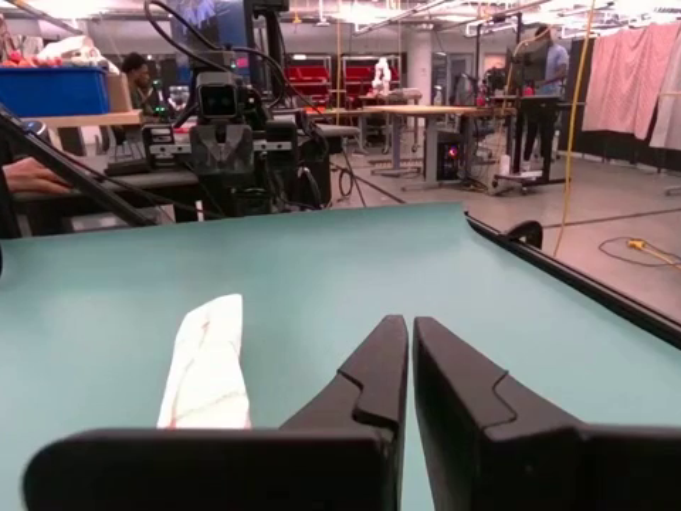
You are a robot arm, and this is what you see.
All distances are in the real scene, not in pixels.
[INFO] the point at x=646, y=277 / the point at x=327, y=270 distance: 251 cm.
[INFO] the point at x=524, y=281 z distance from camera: 57 cm.
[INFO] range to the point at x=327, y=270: 62 cm.
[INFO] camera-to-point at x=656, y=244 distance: 288 cm.
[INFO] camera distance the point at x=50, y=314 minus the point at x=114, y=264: -13 cm.
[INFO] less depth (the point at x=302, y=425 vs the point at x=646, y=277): The point at x=302, y=425.
